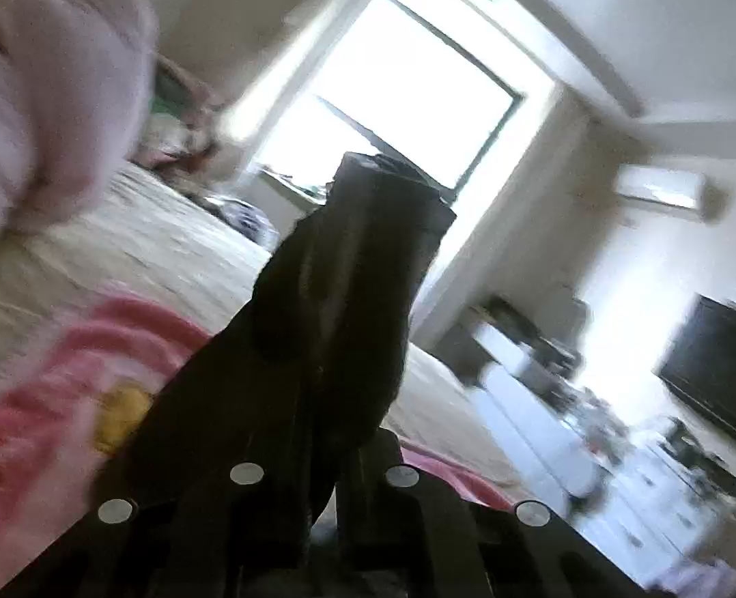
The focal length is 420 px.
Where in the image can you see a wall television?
(733, 370)

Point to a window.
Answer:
[391,130]

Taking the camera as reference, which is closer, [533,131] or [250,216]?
[250,216]

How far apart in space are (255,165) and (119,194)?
1513mm

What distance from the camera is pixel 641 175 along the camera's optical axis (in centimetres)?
245.9

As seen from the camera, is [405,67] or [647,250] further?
[405,67]

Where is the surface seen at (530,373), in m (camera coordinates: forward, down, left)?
(2.338, 0.439, -0.970)

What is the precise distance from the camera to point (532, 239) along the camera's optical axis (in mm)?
3011

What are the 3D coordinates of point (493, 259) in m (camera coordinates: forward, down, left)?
(2.953, -0.280, -0.917)

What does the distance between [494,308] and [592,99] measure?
1814mm

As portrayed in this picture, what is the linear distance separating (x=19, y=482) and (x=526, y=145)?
3.195 m

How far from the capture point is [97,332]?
50.8 centimetres

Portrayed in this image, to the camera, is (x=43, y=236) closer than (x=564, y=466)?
Yes

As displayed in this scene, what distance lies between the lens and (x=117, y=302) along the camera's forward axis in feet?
1.930

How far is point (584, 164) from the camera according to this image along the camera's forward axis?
2.917 m

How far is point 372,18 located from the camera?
2852mm

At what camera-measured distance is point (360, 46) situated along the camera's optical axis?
2.936 metres

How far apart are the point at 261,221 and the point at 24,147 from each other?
216.7 cm

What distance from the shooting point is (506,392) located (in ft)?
7.565
